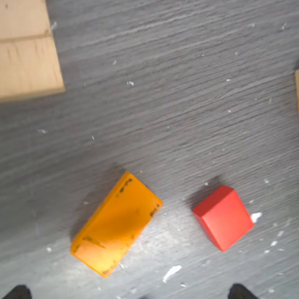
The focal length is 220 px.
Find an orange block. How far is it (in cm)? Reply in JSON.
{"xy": [116, 223], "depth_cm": 13.5}
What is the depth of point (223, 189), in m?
0.15
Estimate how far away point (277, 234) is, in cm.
17.4
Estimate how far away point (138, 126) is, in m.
0.14
